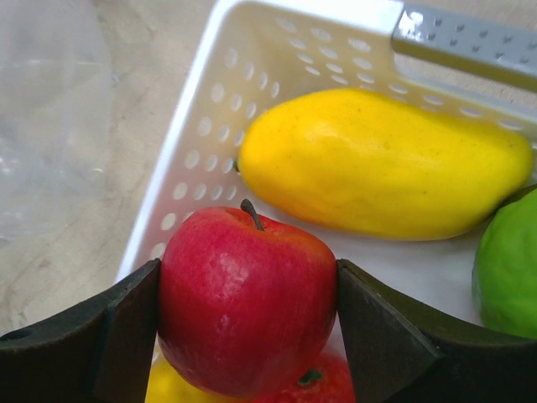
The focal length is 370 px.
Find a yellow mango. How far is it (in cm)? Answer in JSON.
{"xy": [379, 168], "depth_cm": 13.8}
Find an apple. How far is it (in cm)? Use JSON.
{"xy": [248, 272], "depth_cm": 11.3}
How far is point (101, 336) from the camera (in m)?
0.09
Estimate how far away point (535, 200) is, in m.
0.12
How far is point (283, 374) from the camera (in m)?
0.12
